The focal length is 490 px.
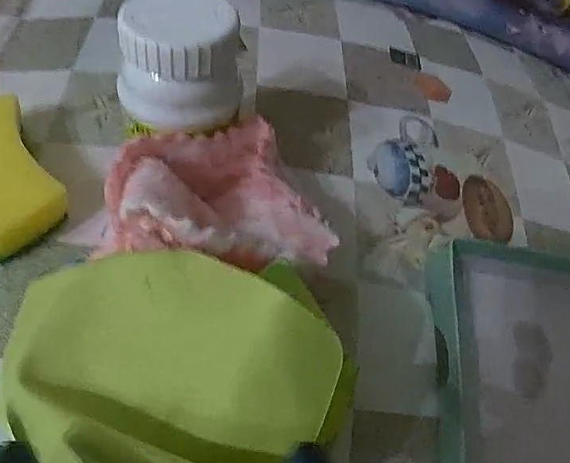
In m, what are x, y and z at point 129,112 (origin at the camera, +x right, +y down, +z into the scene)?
(-0.068, -0.056, 0.212)

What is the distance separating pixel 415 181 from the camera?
0.979 ft

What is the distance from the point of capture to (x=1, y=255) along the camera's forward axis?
210 mm

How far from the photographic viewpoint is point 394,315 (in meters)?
0.250

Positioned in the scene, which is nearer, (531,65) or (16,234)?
(16,234)

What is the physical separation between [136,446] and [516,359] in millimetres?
217

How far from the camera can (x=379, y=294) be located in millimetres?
255

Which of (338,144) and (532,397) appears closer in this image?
(532,397)

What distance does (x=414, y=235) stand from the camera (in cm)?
27.8

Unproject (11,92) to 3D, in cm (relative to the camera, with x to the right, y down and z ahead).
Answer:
(-17.3, -10.0, 28.1)

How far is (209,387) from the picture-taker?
0.129m

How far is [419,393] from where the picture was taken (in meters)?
0.232

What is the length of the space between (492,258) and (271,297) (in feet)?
0.578

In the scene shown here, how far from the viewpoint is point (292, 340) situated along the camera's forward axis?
0.429 feet

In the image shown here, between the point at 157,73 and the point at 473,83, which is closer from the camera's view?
the point at 157,73

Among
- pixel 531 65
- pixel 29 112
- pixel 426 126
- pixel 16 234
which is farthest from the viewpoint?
pixel 531 65

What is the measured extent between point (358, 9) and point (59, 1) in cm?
24.4

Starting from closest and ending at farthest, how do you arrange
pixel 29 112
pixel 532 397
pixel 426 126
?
1. pixel 532 397
2. pixel 29 112
3. pixel 426 126

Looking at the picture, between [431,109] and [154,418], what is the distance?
290 millimetres

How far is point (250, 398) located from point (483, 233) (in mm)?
218

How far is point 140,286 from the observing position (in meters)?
0.158

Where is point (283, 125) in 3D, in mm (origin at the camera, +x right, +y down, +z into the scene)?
(1, -66, 301)

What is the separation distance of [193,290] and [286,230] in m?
0.072
